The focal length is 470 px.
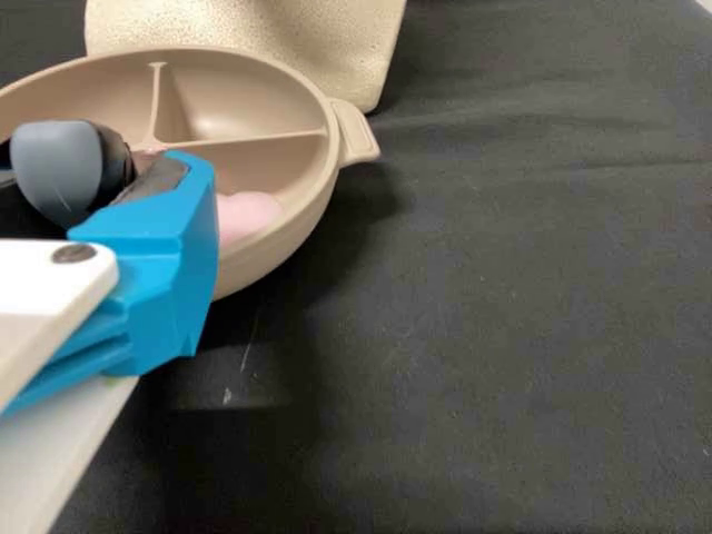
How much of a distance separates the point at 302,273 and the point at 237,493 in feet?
0.319

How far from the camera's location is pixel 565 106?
1.036 ft

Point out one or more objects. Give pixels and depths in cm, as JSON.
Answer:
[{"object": "beige divided bowl", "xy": [335, 134], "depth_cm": 21.7}]

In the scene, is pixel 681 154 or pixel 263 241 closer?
pixel 263 241

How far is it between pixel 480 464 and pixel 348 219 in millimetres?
133

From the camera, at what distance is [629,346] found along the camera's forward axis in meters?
0.203

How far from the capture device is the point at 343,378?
0.192 meters

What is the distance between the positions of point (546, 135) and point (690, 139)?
0.085 meters

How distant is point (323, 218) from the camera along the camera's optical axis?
0.251 meters

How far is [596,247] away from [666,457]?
0.101m

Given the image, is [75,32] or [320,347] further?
[75,32]

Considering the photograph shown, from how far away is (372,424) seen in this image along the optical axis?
18.0cm

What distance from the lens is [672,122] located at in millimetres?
304

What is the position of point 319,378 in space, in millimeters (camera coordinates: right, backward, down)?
(-17, -192, 48)

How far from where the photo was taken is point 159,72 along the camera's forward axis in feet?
0.864

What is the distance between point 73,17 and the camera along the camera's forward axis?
38.1 centimetres

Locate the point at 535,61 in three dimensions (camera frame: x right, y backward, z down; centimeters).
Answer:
(12.6, -35.4, -14.6)

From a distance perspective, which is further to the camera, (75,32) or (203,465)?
(75,32)
